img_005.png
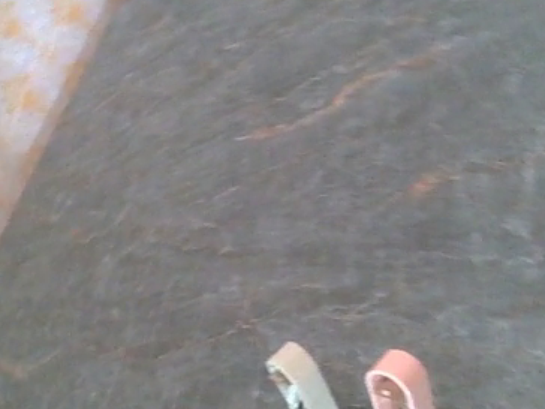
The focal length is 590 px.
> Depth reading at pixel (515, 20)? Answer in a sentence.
The distance from the camera to pixel (515, 20) is 14.8 inches.
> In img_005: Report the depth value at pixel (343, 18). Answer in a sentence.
The camera is separated from pixel (343, 18) by 19.0 inches.
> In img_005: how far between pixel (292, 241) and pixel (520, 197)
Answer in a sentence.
Taking depth into account, pixel (292, 241) and pixel (520, 197) are 5.9 inches apart.
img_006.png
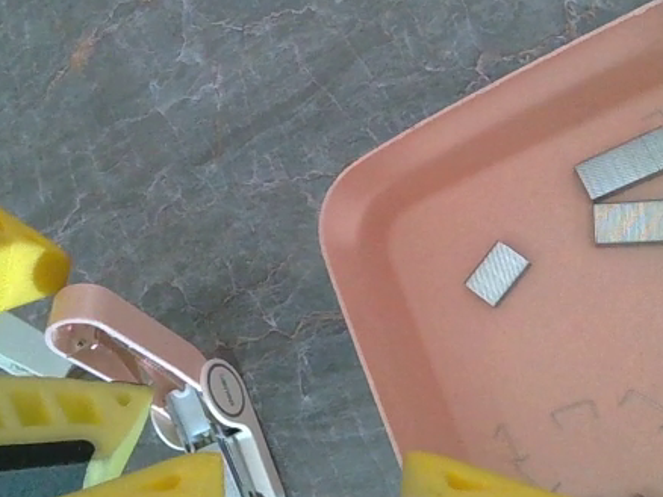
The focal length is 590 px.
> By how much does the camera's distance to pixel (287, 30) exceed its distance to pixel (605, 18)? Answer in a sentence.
Subtracting the depth of pixel (605, 18) from that of pixel (287, 30) gives 1.8 inches.
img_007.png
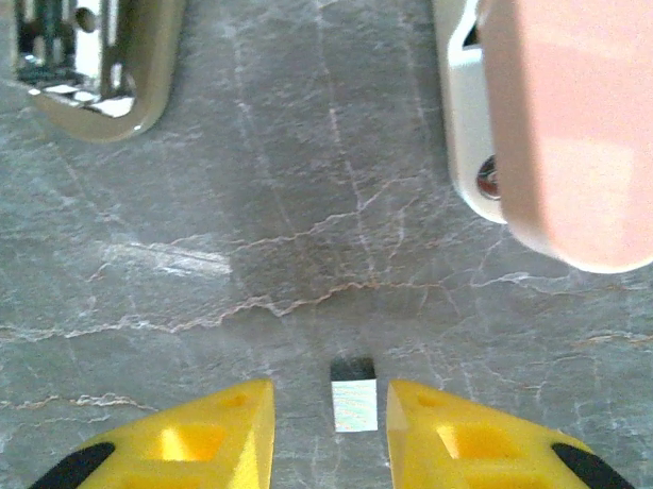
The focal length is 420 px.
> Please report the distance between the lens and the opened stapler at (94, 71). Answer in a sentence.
The opened stapler at (94, 71) has a depth from the camera of 2.9 inches.
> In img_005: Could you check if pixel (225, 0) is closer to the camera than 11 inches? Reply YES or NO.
NO
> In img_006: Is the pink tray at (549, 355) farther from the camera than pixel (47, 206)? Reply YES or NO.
NO
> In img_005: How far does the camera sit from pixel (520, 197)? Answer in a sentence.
The distance between the lens and pixel (520, 197) is 12.6 inches.
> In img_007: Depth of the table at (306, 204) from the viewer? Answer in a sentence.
The range from the camera to the table at (306, 204) is 3.9 inches.
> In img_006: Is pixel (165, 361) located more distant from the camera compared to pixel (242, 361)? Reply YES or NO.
NO
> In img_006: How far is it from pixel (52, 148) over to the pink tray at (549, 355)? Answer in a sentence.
In the real scene, pixel (52, 148) and the pink tray at (549, 355) are separated by 9.5 inches, point to point.
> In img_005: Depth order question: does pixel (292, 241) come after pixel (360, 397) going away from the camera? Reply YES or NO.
YES
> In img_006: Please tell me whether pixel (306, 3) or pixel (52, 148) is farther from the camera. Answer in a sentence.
Of pixel (306, 3) and pixel (52, 148), the one sitting further away is pixel (52, 148).
